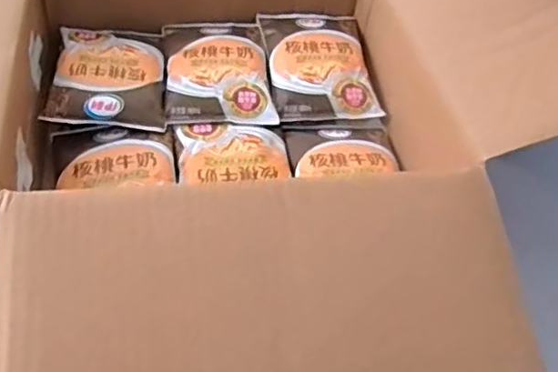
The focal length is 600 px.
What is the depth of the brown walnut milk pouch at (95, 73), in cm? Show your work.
Edges: (39, 117), (165, 117)
Physical size ≈ 11.1 cm
Size in the image = 165 - 39 = 126 px
Depth = focal length * physical size / size in the image = 600 * 11.1 / 126 = 52.9 cm
